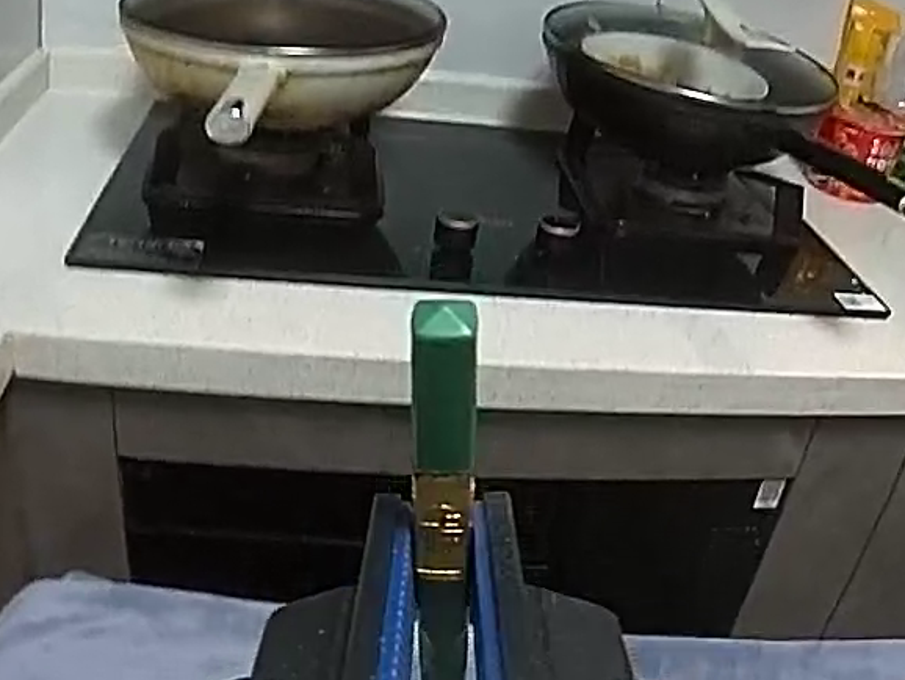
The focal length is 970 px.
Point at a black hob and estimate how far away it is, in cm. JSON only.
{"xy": [390, 204], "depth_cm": 95.2}
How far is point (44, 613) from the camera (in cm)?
51.3
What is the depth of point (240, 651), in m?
0.508
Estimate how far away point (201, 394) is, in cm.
72.3
